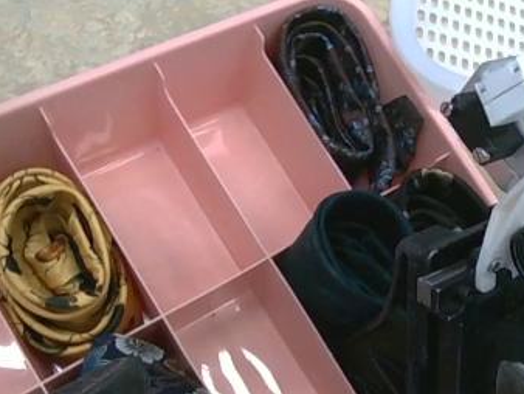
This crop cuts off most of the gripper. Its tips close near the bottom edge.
I need to know whether the pink tray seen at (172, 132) is less than 4 in from the hand's fingertips. Return a boolean. -> false
